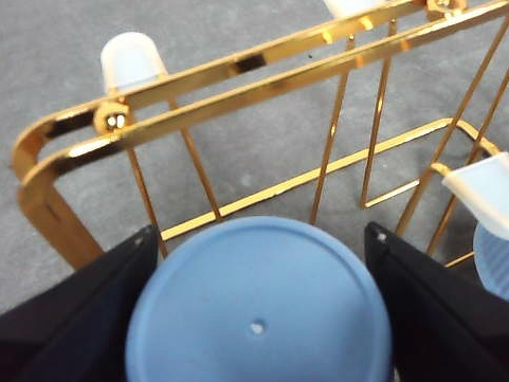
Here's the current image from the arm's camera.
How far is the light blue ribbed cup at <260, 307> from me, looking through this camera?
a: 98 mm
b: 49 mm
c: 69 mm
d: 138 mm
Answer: a: 98 mm
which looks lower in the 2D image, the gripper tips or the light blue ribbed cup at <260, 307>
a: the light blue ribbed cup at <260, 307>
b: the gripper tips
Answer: a: the light blue ribbed cup at <260, 307>
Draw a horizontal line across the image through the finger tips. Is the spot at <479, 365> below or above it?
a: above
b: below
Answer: b: below
